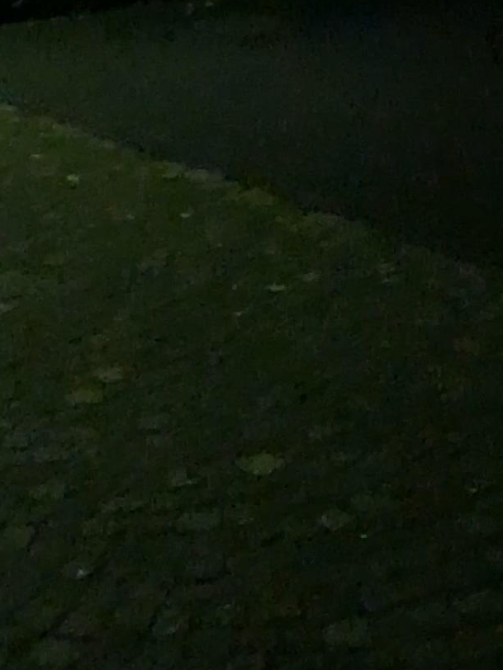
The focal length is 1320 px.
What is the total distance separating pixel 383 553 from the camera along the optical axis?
110 inches

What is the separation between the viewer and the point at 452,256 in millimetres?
4561

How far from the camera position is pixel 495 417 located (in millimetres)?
3422

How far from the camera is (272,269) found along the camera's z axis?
14.5 feet

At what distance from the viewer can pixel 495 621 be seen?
2.58 metres

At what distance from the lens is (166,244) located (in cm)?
463

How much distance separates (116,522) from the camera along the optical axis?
291 centimetres

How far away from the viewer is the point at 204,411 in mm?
3433

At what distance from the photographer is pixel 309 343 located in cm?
386
